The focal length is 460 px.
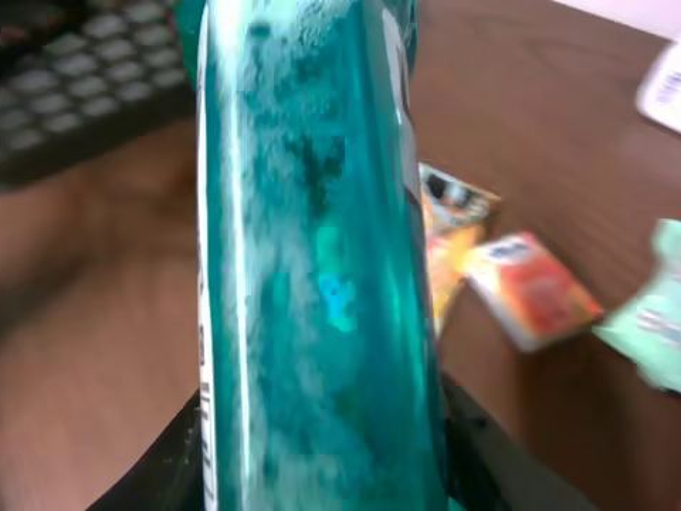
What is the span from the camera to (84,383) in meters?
0.30

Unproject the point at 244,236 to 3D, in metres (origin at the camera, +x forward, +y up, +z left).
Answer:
(0.066, 0.003, 0.014)

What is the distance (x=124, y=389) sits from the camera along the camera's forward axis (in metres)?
0.30

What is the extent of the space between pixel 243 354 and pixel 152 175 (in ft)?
1.33

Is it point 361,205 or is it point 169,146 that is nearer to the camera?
point 361,205

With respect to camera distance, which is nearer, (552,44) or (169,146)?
(169,146)

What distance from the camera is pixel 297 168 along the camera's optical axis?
0.07m

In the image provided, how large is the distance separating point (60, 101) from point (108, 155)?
0.225 feet

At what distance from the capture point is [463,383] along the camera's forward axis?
290mm

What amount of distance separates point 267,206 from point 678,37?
0.60 meters

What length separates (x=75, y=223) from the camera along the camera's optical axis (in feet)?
1.28

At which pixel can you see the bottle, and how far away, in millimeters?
(312, 256), 65 millimeters

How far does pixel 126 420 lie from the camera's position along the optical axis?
0.935 feet

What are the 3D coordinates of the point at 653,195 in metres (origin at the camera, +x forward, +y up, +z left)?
(0.370, 0.047, -0.243)

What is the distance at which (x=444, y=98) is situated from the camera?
1.515 ft

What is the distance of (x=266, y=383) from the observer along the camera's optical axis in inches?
2.40

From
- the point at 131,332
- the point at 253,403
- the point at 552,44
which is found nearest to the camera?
the point at 253,403

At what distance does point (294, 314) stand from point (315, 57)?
4.0 centimetres
